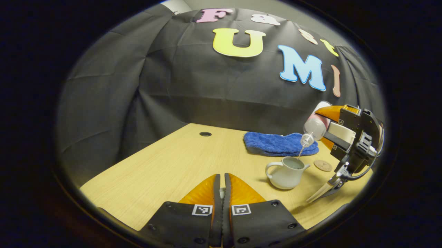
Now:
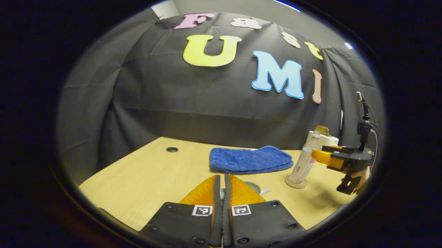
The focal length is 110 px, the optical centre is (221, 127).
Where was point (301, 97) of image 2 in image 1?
[324, 89]
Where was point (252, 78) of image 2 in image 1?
[280, 70]
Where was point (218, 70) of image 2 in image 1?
[247, 60]
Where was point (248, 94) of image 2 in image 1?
[276, 84]
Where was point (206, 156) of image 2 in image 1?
[240, 140]
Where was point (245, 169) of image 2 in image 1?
[280, 151]
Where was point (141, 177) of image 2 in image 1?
[178, 158]
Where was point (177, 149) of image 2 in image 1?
[210, 134]
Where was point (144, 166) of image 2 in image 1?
[181, 148]
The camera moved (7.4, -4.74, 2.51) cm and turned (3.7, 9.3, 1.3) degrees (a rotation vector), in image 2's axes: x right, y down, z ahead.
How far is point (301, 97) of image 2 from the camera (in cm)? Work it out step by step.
Same point in image 1: (324, 89)
Lens distortion: too large to triangulate
Depth by eye ≈ 56.3 cm
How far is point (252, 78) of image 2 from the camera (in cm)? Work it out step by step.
Same point in image 1: (280, 70)
Lens distortion: too large to triangulate
Depth by eye ≈ 55.9 cm
